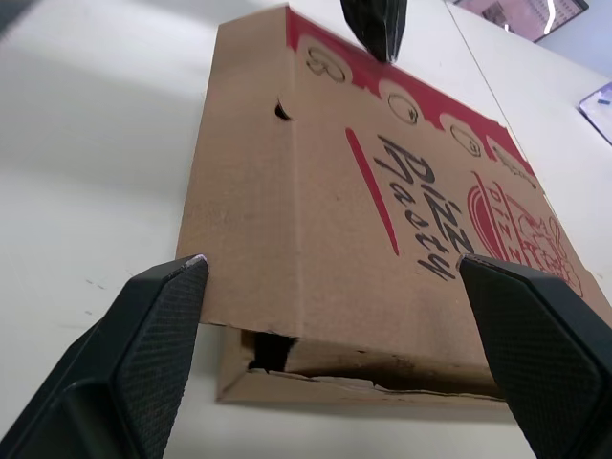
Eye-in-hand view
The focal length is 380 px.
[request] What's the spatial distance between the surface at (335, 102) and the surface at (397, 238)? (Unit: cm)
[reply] 6.6
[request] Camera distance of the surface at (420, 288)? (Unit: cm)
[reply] 11.7
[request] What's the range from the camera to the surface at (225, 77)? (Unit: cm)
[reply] 16.1
